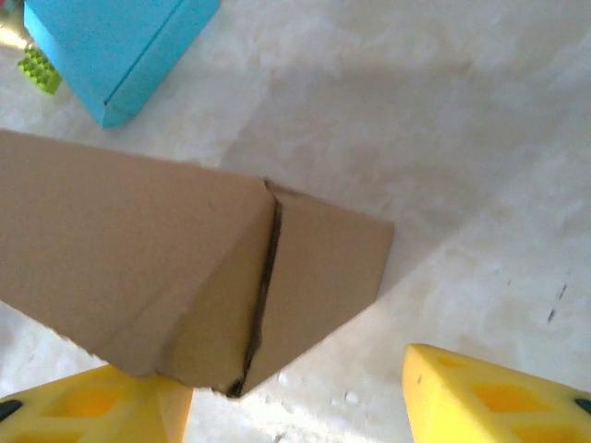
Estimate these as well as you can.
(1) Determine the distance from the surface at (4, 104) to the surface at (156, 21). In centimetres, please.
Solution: 26.1 cm
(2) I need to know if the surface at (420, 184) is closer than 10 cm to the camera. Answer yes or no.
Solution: no
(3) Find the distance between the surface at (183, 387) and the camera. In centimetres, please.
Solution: 8.5 cm
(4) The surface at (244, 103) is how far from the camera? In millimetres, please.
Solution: 287 mm
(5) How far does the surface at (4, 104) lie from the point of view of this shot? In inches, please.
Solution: 16.6 in
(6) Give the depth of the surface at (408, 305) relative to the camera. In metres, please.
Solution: 0.217 m
